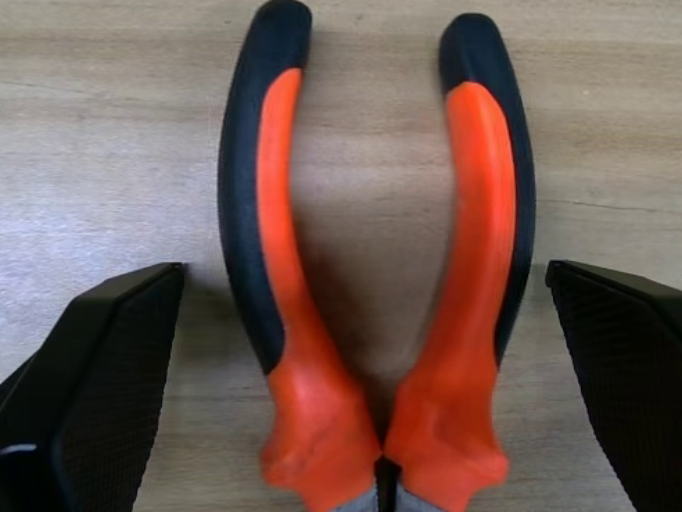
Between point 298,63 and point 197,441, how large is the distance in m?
0.073

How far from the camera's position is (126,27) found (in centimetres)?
10.6

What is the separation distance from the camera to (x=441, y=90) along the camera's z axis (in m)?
0.115

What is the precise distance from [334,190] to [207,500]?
6.4cm

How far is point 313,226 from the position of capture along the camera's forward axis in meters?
0.109

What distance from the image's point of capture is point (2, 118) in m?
0.101

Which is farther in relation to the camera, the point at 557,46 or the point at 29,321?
the point at 557,46

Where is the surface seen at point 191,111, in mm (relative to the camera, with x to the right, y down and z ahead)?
(-30, -29, 107)

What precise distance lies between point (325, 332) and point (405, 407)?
19 mm

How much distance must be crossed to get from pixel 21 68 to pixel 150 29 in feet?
0.087

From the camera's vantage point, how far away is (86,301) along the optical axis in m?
0.073

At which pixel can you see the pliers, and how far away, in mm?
(474, 215), 104 mm

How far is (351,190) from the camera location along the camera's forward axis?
110mm

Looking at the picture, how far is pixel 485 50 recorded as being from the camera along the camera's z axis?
4.11 inches

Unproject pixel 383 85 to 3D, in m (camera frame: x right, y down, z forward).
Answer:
(0.009, -0.036, 0.113)

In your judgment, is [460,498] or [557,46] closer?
[460,498]

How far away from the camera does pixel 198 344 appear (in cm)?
10.4
